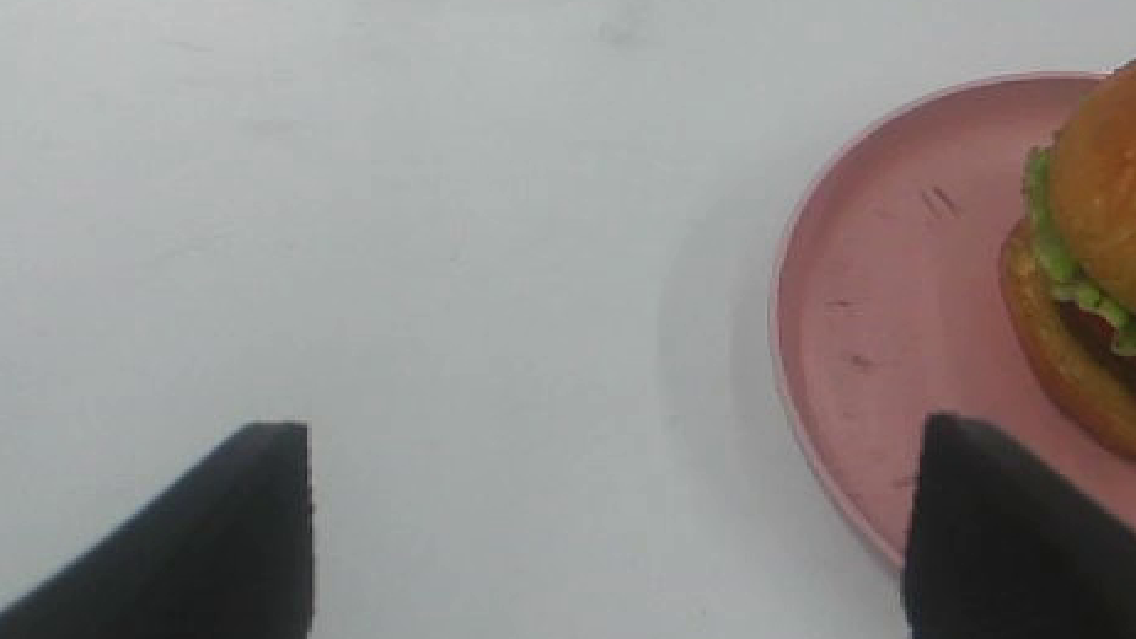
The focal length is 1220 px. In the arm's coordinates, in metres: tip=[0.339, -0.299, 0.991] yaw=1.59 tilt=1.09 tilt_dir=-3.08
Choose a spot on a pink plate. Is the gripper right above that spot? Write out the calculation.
Pink plate: pixel (879, 315)
Going straight down, the gripper lands: below the picture
Error right in the picture ≈ 0.078 m
Error up in the picture ≈ 0.178 m
Picture right, in the arm's axes = (cos(yaw), sin(yaw)) = (cos(1.59), sin(1.59)) = (-0.019, 1.000)
Picture up, in the arm's axes = (-sin(yaw), cos(yaw)) = (-1.000, -0.019)
Move = error right × picture right + error up × picture up = 0.078 × (-0.019, 1.000) + 0.178 × (-1.000, -0.019) = (-0.179, 0.075) m
Target = tip + move = (0.339, -0.299) + (-0.179, 0.075) = (0.160, -0.224) m
Length of the move = √((-0.179)² + 0.075²) = 0.194 m
Lined up (within 0.02 m)? 0.194 ≥ 0.02, so no
